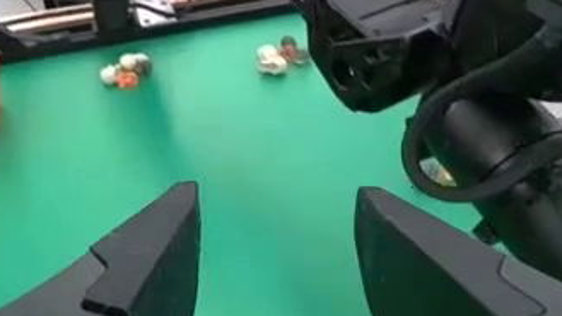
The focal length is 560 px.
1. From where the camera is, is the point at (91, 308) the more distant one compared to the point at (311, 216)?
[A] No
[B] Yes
[A]
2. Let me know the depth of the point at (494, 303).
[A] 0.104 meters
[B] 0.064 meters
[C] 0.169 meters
[B]
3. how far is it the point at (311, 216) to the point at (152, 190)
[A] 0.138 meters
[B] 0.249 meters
[A]
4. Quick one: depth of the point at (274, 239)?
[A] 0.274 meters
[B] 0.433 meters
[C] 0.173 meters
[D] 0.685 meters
[B]
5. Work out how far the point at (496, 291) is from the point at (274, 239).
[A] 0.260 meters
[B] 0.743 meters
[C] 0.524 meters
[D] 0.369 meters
[D]
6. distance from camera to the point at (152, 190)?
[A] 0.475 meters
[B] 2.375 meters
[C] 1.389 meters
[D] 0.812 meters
[A]
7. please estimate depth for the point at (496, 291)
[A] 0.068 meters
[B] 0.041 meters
[A]
